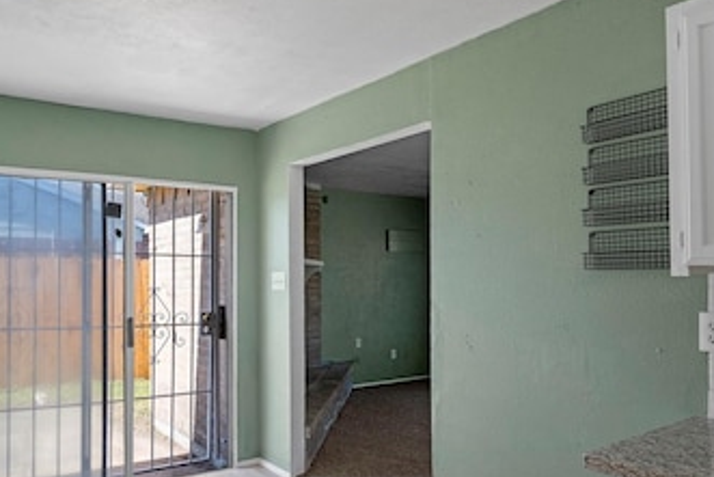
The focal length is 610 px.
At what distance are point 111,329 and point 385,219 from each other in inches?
183

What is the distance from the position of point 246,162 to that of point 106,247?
121 centimetres

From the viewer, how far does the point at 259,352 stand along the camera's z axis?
4.36 metres

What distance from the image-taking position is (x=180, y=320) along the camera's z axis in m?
4.18

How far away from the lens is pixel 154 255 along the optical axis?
403 centimetres

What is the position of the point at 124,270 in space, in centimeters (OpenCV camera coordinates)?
(-150, 21, 376)

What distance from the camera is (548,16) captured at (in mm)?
2597

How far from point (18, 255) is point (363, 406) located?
394cm

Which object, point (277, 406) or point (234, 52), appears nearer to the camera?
point (234, 52)

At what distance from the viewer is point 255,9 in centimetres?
246

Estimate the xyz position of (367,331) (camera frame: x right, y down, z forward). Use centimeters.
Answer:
(9, 115, 759)

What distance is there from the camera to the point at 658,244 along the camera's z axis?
2.22 meters

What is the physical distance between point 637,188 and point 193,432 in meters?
3.37

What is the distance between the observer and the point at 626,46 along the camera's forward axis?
2.36m

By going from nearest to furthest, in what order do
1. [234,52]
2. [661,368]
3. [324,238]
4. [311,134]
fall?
[661,368] → [234,52] → [311,134] → [324,238]

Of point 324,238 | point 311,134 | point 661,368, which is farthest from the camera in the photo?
point 324,238

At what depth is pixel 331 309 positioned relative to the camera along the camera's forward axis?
725 cm

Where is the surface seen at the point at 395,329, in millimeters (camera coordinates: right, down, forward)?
(446, 1157, 7889)

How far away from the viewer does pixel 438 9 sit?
2568mm

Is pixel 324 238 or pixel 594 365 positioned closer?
pixel 594 365

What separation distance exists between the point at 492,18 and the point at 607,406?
160 centimetres

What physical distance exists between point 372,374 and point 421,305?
3.94 feet

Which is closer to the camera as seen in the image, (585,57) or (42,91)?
(585,57)
